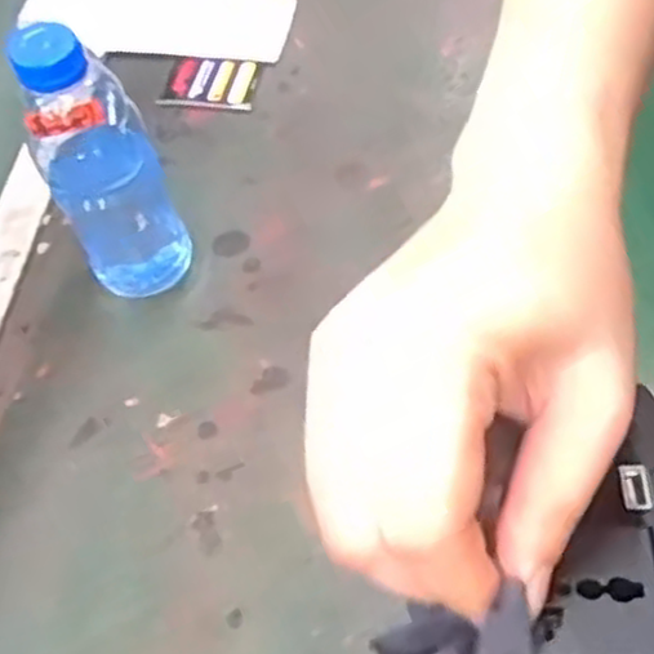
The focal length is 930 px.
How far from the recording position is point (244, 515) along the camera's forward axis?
23.29 inches

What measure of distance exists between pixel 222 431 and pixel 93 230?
16.5 centimetres

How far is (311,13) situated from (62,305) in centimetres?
34.1

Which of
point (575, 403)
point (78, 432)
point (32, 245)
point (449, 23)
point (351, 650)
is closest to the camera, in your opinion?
point (575, 403)

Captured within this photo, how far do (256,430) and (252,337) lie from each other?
0.071 m

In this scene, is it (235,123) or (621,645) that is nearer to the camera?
(621,645)

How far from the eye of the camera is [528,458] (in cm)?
22.5

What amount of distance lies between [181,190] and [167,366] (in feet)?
0.505

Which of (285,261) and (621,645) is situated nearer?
(621,645)

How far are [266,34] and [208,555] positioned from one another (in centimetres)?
47.4

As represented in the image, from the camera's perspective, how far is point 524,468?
0.738ft

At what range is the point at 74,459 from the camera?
62.1cm

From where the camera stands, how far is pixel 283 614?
0.559m

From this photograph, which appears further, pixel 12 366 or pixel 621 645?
pixel 12 366

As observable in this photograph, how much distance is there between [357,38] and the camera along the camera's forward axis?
80.8 centimetres

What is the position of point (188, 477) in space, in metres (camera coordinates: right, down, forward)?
(-0.087, 0.097, 0.608)

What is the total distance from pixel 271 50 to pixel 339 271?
10.07 inches

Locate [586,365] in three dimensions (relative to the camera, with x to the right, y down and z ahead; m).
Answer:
(0.063, 0.009, 0.222)

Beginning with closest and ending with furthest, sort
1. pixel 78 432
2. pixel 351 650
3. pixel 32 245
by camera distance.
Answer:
pixel 351 650
pixel 78 432
pixel 32 245

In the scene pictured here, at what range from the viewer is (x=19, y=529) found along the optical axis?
23.56 inches

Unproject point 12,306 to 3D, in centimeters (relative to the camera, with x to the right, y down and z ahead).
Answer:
(-22.2, -1.5, 68.7)

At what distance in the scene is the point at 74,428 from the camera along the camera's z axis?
0.633 meters

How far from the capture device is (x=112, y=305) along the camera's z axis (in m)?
0.688
